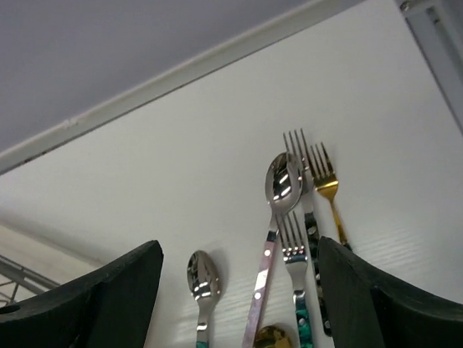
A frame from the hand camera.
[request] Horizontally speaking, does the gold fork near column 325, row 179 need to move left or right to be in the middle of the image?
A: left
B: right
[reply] A
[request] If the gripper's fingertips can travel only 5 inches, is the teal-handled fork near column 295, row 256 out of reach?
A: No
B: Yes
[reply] B
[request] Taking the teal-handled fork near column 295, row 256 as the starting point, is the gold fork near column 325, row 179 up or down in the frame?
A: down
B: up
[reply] B
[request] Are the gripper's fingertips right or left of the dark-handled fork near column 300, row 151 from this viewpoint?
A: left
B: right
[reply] A
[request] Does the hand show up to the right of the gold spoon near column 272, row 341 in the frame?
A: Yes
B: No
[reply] B
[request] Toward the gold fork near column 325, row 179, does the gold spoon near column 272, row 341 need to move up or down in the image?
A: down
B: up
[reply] B
